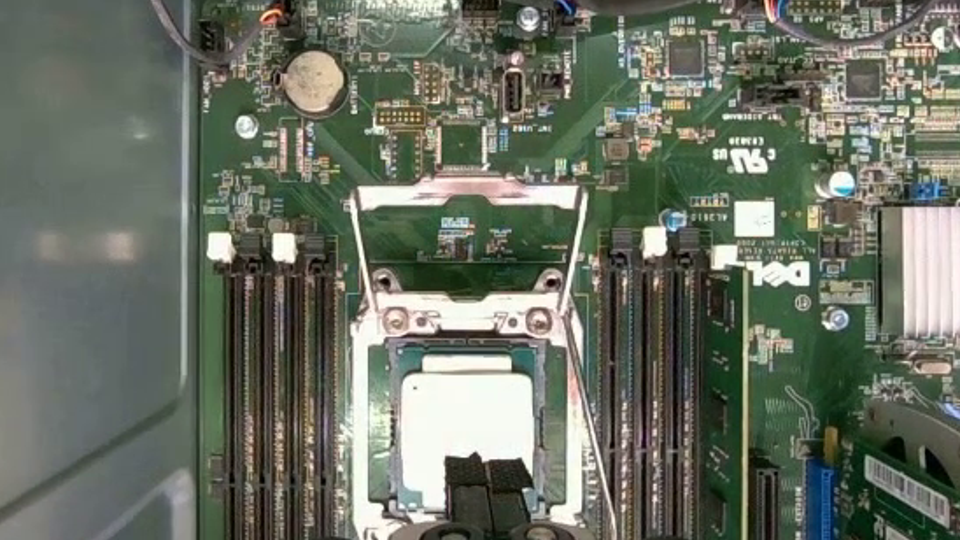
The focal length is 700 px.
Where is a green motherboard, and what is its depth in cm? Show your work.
Position in the image: (684, 176)
Edge pixels: (201, 294), (900, 303)
Size in the image = sqrt((900 - 201)^2 + (303 - 294)^2) = 699 px
Actual size: about 22.8 cm
Depth = focal length * actual size / size in the image = 700 * 22.8 / 699 = 22.8 cm
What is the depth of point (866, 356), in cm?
22.5
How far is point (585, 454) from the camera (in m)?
0.227
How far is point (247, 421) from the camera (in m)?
0.231
